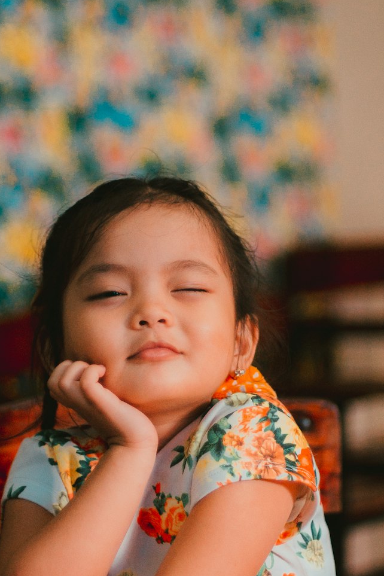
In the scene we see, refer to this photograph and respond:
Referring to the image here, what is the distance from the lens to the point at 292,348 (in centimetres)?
330

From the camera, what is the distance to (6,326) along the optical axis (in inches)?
97.4

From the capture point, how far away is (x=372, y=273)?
11.0ft

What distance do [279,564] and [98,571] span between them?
207 millimetres

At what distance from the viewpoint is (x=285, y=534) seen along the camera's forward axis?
969mm

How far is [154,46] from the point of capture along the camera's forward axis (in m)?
3.03

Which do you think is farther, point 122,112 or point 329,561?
point 122,112

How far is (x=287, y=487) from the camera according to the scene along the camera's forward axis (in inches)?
35.1

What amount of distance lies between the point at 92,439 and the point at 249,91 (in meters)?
2.44

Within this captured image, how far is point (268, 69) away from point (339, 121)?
358 mm

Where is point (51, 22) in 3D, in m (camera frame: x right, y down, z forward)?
(-0.39, -0.74, 2.78)

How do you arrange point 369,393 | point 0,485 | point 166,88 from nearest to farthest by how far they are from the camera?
point 0,485 → point 369,393 → point 166,88

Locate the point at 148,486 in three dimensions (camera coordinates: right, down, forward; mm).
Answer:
(-43, 192, 969)

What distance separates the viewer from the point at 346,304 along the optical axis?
353 cm

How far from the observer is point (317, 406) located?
1159 millimetres

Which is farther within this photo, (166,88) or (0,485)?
(166,88)

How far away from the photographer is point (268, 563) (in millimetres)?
941

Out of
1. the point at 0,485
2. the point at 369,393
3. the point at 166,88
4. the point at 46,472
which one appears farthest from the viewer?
the point at 166,88

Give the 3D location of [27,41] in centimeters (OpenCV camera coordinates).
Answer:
(-45, -68, 273)

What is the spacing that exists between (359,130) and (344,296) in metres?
0.60

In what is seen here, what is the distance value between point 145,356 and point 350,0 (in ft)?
9.55

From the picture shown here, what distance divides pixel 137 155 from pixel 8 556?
2.19m

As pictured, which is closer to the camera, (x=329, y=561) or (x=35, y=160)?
(x=329, y=561)
